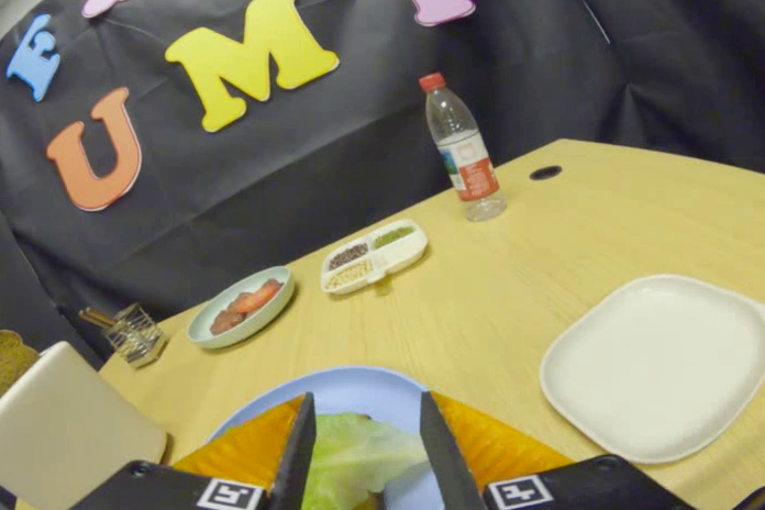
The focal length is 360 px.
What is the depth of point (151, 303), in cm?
82.1
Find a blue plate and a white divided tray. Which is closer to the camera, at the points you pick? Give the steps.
Blue plate: at (353, 389), depth ~ 25.2 cm
White divided tray: at (397, 254), depth ~ 50.7 cm
Compare the depths: 25.2 < 50.7
Closer: blue plate
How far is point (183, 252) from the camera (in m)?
0.810
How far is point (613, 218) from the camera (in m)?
0.349
